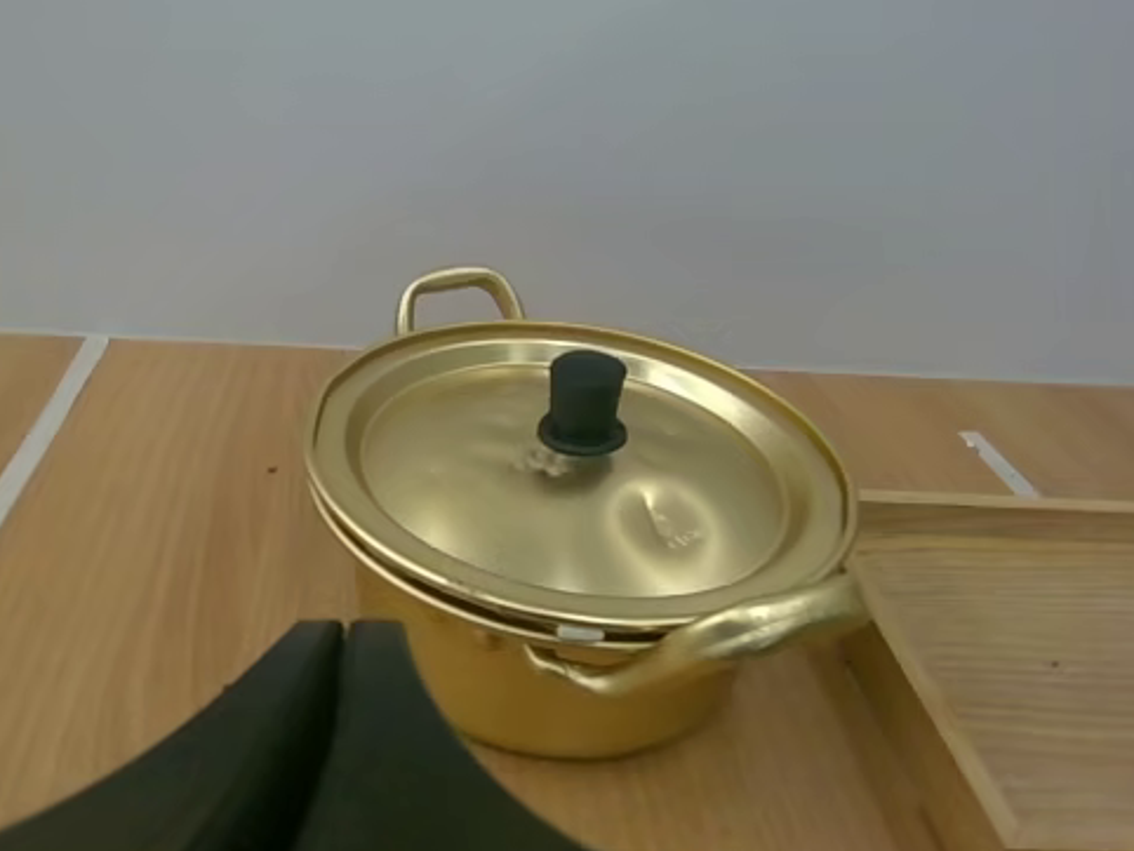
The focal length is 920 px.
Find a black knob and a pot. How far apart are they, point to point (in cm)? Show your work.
Black knob: at (584, 403), depth: about 27.3 cm
Pot: at (584, 680), depth: about 22.8 cm
Offset in the image plane: about 7.0 cm
Depth offset = 27.3 - 22.8 = 4.5 cm
Straight-line distance = sqrt(offset in the image plane^2 + depth offset^2) = sqrt(7.0^2 + 4.5^2) = 8.3 cm
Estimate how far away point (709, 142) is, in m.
0.44
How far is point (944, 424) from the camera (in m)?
0.46
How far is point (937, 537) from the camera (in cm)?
36.7
